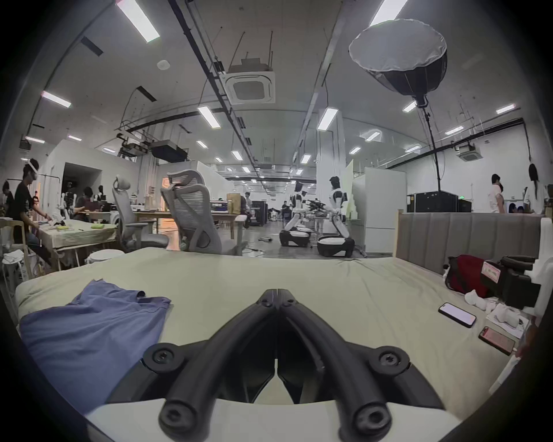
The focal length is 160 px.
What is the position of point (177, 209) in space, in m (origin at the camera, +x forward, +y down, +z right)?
(0.978, -0.081, -0.672)

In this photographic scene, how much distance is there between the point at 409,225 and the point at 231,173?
310.44 inches

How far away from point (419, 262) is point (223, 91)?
4.721m

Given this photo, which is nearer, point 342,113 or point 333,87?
point 333,87

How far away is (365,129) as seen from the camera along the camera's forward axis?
5.694m

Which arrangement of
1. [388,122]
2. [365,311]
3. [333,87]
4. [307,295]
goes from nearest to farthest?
[365,311] < [307,295] < [333,87] < [388,122]

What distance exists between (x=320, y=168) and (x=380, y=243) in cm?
388.2

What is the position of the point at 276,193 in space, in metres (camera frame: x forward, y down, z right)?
(7.734, -1.339, -0.005)

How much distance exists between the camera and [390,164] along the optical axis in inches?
257.21

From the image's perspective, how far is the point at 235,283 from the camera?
2.080 feet

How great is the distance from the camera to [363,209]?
2.993m

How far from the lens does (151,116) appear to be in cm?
391.6

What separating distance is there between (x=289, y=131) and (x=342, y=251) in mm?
5866

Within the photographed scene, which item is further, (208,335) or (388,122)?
(388,122)

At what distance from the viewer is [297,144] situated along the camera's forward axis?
6.677 metres

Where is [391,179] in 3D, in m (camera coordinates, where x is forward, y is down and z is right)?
(2.675, -0.830, 2.259)

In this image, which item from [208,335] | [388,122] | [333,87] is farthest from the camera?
[388,122]

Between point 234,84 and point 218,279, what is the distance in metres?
3.318

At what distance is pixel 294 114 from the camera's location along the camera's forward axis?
17.832 ft

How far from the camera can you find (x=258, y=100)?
9.322 feet

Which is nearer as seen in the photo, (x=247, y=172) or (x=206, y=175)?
(x=206, y=175)

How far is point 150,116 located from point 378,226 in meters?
7.665

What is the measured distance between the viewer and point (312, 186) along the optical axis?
744.1cm
